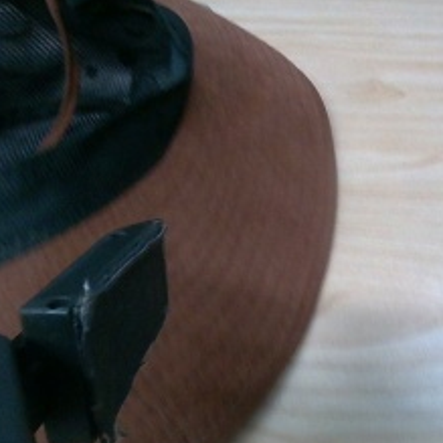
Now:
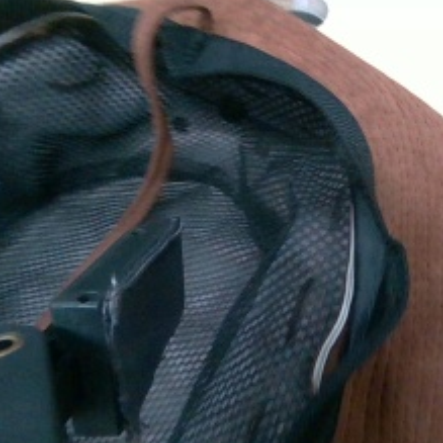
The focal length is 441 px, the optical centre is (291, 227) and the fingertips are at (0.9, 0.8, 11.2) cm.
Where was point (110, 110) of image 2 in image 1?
[38, 56]
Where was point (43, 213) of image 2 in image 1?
out of view
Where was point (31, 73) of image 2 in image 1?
out of view
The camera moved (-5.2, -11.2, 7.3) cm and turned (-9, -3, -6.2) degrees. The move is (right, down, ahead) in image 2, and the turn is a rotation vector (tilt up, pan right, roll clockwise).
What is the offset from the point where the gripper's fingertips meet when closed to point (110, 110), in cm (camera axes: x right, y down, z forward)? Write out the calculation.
Same point in image 1: (38, 56)
Lens distortion: small
Without the rotation = (38, 56) rotated by (9, 3, 6.2) degrees = (73, -51)
Disparity in y = -51 - 110 = -161 px
Pixels from centre = -51 - 227 = -278 px
Depth = (focal length · move down - pixels from centre · move ahead) / disparity = (441 · (-11.2) - (-278) · 7.3) / (-161) = (-4939.2 - (-2029.4)) / (-161) = -2909.8 / (-161) = 18.1 cm
Right of the camera = (x - centre x) · depth / focal length = (110 - 291) · 18.1 / 441 = -7.4 cm
Down from the camera = (y - centre y) · depth / focal length = (110 - 227) · 18.1 / 441 = -4.8 cm
From the fingertips = (right, down, depth) - fingertips = (-7.4, -4.8, 18.1) - (0.9, 0.8, 11.2) = (-8.3, -5.6, 6.9) cm
Between the fingers? no
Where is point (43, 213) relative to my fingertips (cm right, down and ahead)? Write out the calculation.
Same point in image 1: out of view, so can't triangulate
Depth ≈ 19.6 cm
Right of the camera = (x - centre x) · depth / focal length = (43 - 291) · 19.6 / 441 = -11.0 cm
Down from the camera = (y - centre y) · depth / focal length = (213 - 227) · 19.6 / 441 = -0.6 cm
From the fingertips = (right, down, depth) - fingertips = (-11.0, -0.6, 19.6) - (0.9, 0.8, 11.2) = (-11.9, -1.4, 8.4) cm
Between the fingers? no
